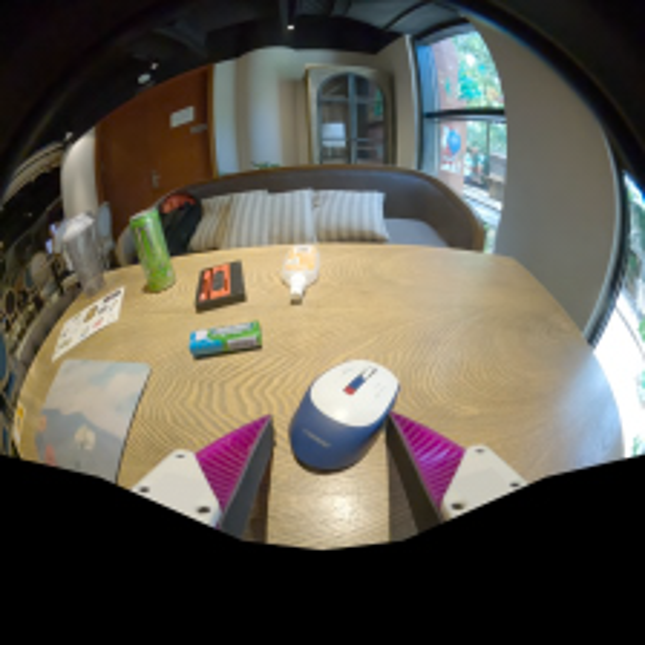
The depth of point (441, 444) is eleven centimetres.
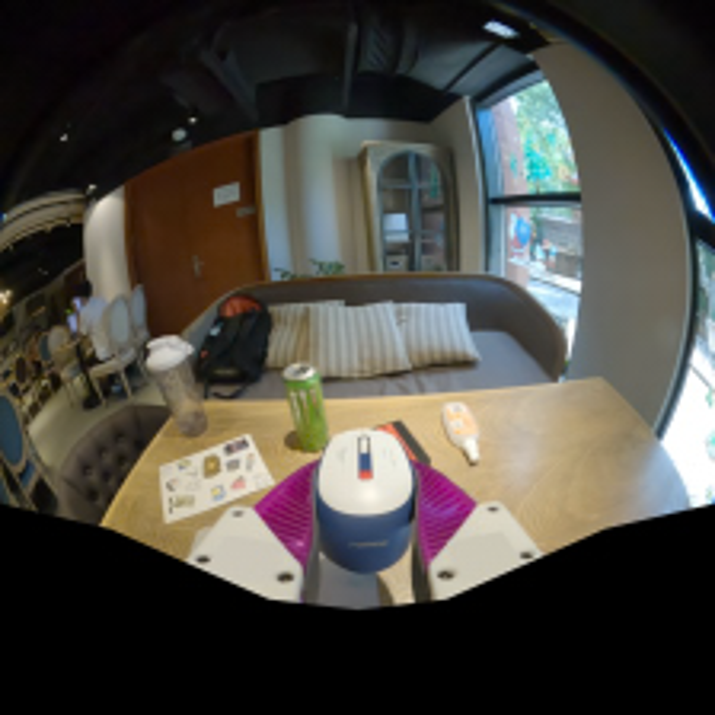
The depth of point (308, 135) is two hundred thirteen centimetres.
